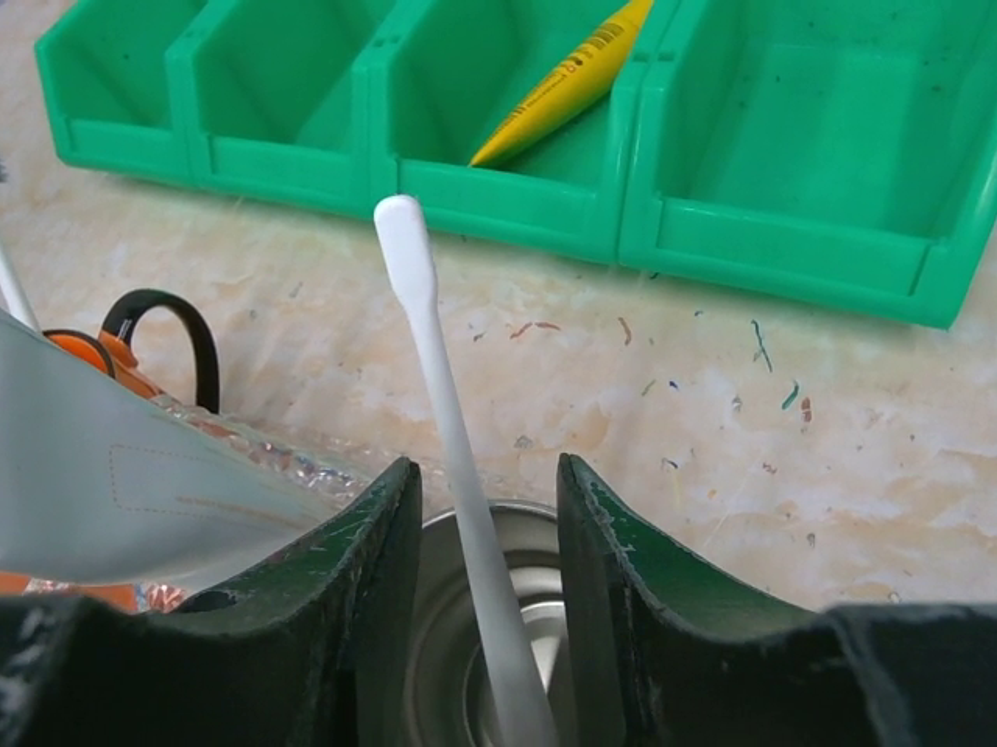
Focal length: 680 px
From the hand's current position, the yellow tube near (574, 86) is to the right.
The forward offset of the thin white toothbrush near (399, 221) from the gripper's fingertips along the approach axis is three centimetres.
The camera sees the yellow tube near (574, 86) at a depth of thirty-three centimetres.
